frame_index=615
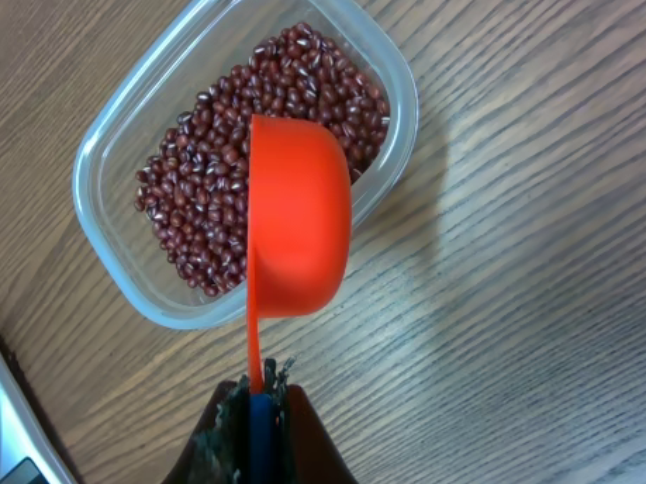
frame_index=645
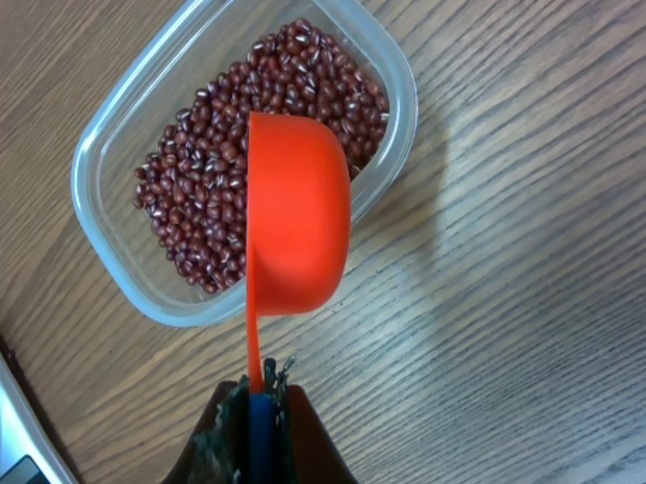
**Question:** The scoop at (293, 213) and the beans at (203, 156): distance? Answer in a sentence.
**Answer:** In the real scene, the scoop at (293, 213) and the beans at (203, 156) are separated by 116 mm, point to point.

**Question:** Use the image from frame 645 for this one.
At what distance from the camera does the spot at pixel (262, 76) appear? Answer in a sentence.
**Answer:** By my estimate, the spot at pixel (262, 76) is 220 mm from the camera.

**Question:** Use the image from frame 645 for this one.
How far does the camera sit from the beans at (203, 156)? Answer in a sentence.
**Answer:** The estimated depth of the beans at (203, 156) from the camera is 225 mm.

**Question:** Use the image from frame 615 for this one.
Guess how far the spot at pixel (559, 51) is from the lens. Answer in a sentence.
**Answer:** The estimated depth of the spot at pixel (559, 51) from the camera is 219 mm.

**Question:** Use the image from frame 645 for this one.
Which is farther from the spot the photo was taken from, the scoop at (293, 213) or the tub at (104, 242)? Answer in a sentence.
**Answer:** Looking at the scoop at (293, 213) and the tub at (104, 242), the one further back is the tub.

